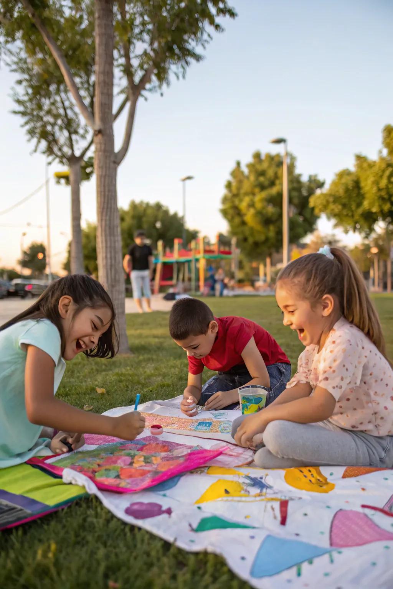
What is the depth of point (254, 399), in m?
2.78
